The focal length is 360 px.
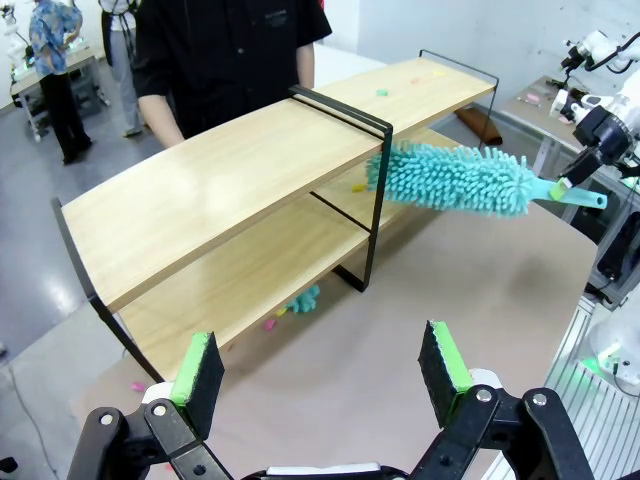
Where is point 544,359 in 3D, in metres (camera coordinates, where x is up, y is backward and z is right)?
(-0.227, -0.602, 0.445)

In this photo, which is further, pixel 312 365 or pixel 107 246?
pixel 312 365

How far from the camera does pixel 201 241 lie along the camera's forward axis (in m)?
0.341

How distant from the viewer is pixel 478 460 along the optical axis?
483 mm

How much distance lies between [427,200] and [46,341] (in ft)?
6.278

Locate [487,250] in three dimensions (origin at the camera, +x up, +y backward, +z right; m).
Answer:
(-0.012, -0.800, 0.396)

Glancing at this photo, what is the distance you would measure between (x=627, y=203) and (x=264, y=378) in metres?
1.836

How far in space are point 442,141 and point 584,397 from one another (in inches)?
28.82

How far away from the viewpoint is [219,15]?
2.206ft

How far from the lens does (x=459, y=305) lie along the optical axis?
696mm

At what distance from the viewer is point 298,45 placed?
86.4 cm

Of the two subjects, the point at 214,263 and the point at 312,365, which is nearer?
the point at 214,263

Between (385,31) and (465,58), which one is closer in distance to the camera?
(385,31)

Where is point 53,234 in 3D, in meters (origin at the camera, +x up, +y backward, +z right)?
(0.074, -1.970, -1.791)

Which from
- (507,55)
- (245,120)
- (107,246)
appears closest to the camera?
(107,246)

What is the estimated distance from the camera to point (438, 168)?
55.2cm

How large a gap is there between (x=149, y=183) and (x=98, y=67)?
434.2cm

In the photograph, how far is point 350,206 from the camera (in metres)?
0.655

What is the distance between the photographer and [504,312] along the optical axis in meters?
0.681

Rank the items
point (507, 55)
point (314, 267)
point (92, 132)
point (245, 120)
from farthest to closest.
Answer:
point (92, 132)
point (507, 55)
point (314, 267)
point (245, 120)

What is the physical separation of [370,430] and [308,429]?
0.327 ft

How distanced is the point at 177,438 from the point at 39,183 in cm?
331.3

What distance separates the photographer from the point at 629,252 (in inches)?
62.50
